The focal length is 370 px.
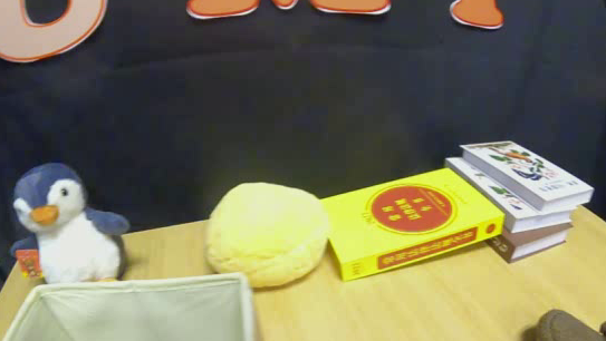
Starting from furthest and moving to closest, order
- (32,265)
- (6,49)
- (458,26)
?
1. (458,26)
2. (6,49)
3. (32,265)

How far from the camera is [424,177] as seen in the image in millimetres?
626

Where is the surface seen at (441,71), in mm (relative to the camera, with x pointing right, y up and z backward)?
(288, 244, -705)

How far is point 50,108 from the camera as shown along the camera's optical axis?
56.7 cm

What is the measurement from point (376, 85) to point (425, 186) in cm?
24.3

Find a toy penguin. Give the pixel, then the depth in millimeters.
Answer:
(65, 226), 385 millimeters

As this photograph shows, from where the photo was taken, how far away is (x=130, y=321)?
264 mm

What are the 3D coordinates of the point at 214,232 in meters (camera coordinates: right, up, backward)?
(-0.108, -0.086, -0.435)

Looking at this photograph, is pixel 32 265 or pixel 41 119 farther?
pixel 41 119

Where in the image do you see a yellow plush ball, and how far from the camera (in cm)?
[266, 233], 41.3 cm

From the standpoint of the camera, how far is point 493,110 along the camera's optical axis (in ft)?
2.559

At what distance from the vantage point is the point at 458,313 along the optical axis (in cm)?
38.9

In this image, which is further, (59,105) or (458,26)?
(458,26)

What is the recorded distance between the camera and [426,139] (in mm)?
759

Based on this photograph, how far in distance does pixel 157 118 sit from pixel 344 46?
1.206 feet

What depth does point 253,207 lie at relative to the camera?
1.431 ft

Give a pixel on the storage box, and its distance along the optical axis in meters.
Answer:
(123, 335), 0.269 meters

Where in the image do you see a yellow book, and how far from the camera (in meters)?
(411, 222), 0.507 meters

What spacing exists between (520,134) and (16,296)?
1153mm

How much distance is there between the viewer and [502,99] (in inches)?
30.48

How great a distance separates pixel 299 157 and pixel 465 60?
0.439 metres
